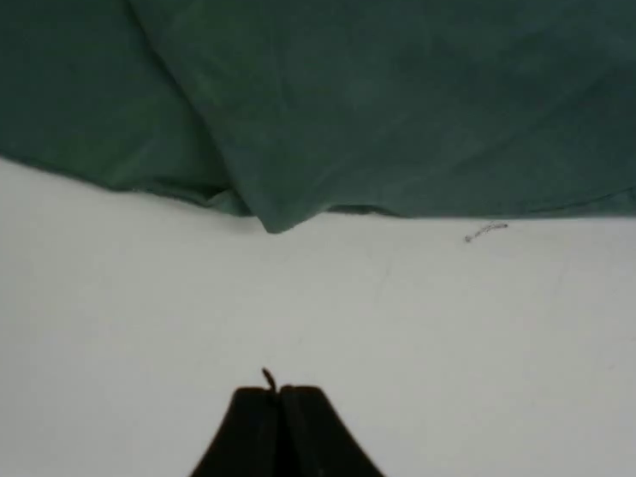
The range from the camera to the spot at pixel (601,334) is 287 millimetres.
The camera is separated from the spot at pixel (383,434) by 301 millimetres.
The spot at pixel (77,122) sits 370 millimetres from the camera.
